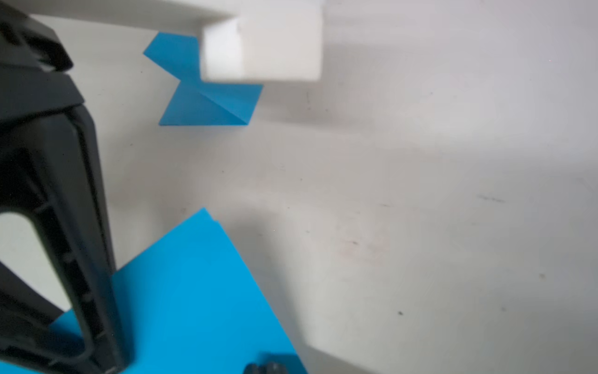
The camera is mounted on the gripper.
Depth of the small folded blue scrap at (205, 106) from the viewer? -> 179 mm
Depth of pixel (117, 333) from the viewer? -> 88 mm
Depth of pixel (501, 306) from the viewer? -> 108 mm
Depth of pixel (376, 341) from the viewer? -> 105 mm
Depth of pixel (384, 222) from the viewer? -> 127 mm
